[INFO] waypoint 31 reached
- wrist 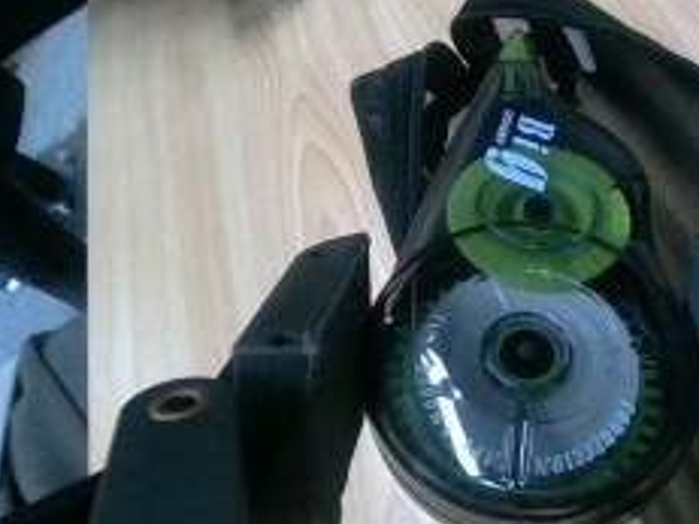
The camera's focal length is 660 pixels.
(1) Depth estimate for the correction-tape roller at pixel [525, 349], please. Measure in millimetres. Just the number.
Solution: 81
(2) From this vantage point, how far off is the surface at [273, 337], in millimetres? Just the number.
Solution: 74
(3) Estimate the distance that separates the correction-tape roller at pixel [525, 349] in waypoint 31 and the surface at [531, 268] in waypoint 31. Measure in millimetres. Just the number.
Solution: 11
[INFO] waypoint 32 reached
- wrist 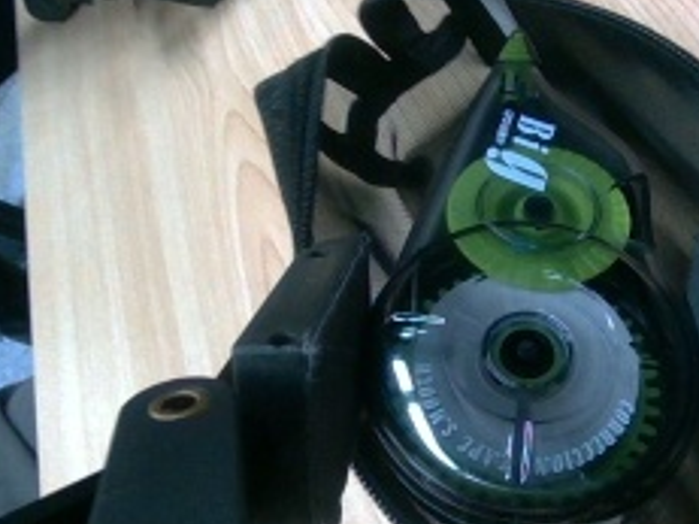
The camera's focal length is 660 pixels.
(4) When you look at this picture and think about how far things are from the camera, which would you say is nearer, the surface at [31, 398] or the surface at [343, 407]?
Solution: surface at [343, 407]
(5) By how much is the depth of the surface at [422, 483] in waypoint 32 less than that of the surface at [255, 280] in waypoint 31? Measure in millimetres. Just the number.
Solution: 189
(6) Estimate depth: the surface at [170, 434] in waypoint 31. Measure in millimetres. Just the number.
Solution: 64
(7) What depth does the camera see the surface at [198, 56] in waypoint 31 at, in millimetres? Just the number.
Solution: 352
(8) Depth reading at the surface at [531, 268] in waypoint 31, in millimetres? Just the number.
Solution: 85
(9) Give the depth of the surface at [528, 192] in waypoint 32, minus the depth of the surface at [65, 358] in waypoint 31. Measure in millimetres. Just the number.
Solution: -296
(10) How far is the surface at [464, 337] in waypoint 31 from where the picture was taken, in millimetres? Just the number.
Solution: 83
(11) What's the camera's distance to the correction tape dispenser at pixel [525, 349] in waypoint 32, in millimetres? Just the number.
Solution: 83
